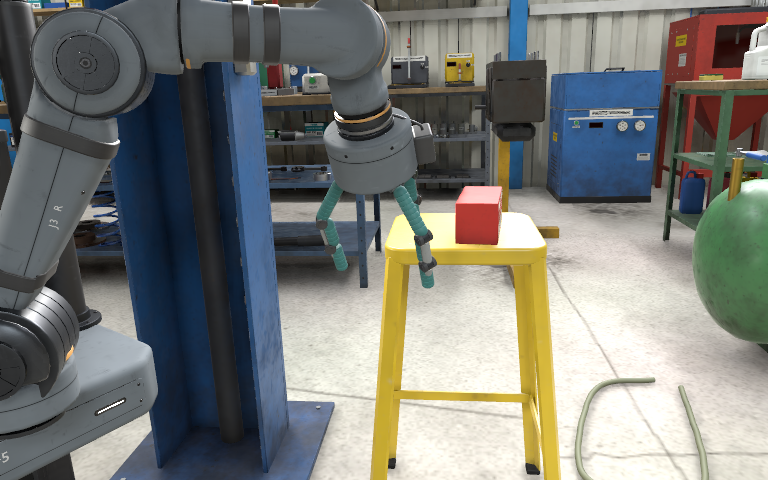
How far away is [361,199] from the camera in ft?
8.379

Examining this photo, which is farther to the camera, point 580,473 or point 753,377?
point 753,377

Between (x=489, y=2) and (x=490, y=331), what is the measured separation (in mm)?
3458

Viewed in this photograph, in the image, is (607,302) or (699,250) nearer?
(699,250)

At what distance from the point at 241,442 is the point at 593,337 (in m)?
1.289

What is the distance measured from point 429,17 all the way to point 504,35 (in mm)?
639

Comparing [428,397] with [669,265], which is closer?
[428,397]

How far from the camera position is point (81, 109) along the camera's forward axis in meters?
0.496

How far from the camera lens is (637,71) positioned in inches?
158.80

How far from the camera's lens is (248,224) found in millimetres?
1245

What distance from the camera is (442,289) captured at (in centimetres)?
261.4

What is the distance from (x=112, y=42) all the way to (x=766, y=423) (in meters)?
1.770

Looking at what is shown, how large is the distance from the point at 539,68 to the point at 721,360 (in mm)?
1435

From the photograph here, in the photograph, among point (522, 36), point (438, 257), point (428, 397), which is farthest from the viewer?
point (522, 36)

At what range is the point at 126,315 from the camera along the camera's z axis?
7.978ft

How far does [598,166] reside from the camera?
13.888ft

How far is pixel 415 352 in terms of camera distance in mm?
2010

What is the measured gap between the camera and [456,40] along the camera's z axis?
478.2 cm

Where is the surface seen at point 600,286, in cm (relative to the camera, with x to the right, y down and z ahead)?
(98.0, 21.1, 258.6)

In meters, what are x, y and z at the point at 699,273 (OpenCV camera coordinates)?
(1.035, 0.110, 1.874)

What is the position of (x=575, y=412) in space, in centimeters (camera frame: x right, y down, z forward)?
(54.2, 48.8, 161.7)

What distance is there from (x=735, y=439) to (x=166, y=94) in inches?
65.40

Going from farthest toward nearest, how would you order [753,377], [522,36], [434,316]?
[522,36]
[434,316]
[753,377]
